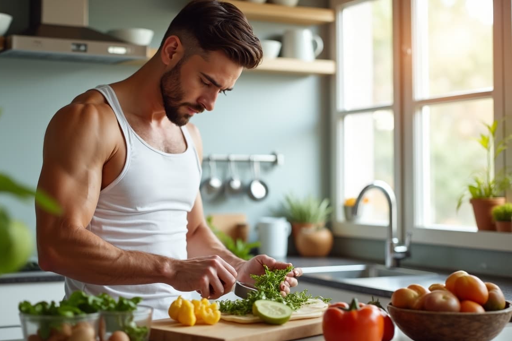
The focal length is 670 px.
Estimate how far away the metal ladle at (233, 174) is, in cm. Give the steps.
Opposite edges: (234, 155), (234, 193)
Actual size: about 21.4 cm
Size in pixels = 193 - 155 = 38 px
Distance from the camera = focal length * actual size / size in pixels = 670 * 21.4 / 38 = 377.3 cm
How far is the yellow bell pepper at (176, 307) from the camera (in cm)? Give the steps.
Opposite edges: (179, 295), (173, 319)
Actual size: about 5.5 cm
Size in pixels = sqrt((179 - 173)^2 + (319 - 295)^2) = 25 px
Distance from the camera = focal length * actual size / size in pixels = 670 * 5.5 / 25 = 147.4 cm
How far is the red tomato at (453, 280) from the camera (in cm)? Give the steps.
Opposite edges: (464, 270), (447, 289)
Actual size: about 5.5 cm
Size in pixels = sqrt((464 - 447)^2 + (289 - 270)^2) = 25 px
Distance from the camera = focal length * actual size / size in pixels = 670 * 5.5 / 25 = 147.4 cm
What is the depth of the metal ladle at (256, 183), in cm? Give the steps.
Opposite edges: (259, 160), (255, 201)
Actual size: about 23.0 cm
Size in pixels = sqrt((259 - 255)^2 + (201 - 160)^2) = 41 px
Distance from the camera = focal length * actual size / size in pixels = 670 * 23.0 / 41 = 375.9 cm
